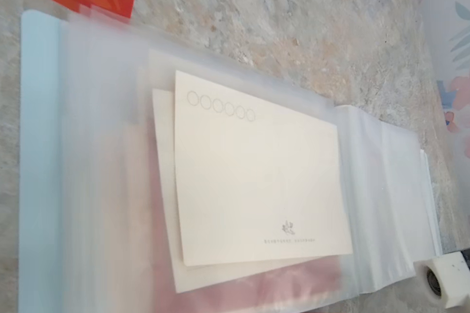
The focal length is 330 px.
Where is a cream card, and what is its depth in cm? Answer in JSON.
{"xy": [259, 190], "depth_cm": 19.0}
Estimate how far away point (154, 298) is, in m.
0.141
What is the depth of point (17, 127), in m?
0.134
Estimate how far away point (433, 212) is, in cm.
43.1
